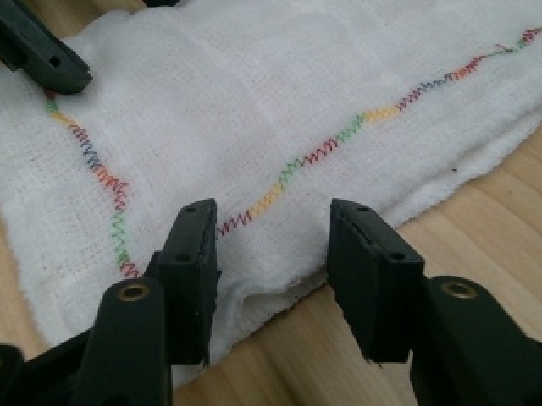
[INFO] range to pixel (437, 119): 14 cm
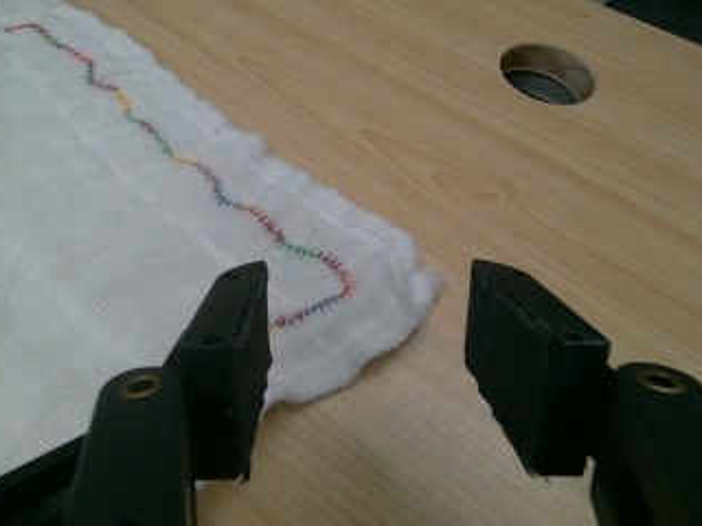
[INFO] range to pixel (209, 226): 18 cm
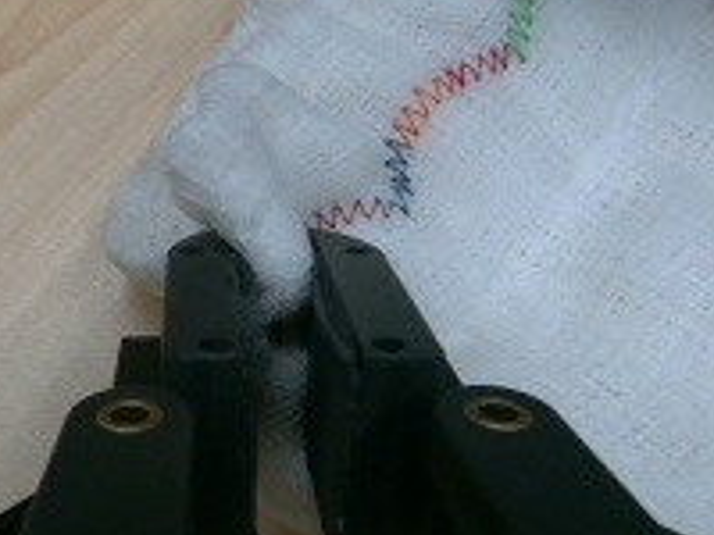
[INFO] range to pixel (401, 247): 11 cm
